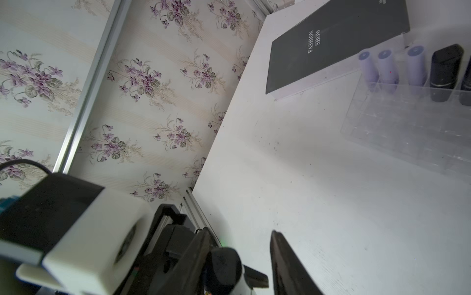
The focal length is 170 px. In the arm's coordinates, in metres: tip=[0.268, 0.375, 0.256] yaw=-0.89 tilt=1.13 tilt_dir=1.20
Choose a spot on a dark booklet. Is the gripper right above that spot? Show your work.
Dark booklet: pixel (331, 43)
Going straight down, the gripper lands at: (357, 236)
Offset right in the image ≈ 0.049 m (measured parallel to the ground, though from here the point appears left of the landing spot)
Offset up in the image ≈ 0.326 m
Image right, in the arm's axes = (cos(yaw), sin(yaw)) = (cos(-0.89), sin(-0.89)) = (0.629, -0.777)
Image up, in the arm's axes = (-sin(yaw), cos(yaw)) = (0.777, 0.629)
Move = offset right * image right + offset up * image up = 0.049 * (0.629, -0.777) + 0.326 * (0.777, 0.629) = (0.284, 0.167) m
Goal = tip + move = (0.268, 0.375) + (0.284, 0.167) = (0.552, 0.542) m
Length of the move = sqrt(0.284^2 + 0.167^2) = 0.329 m
Lined up (within 0.02 m)? 0.329 >= 0.02, so no
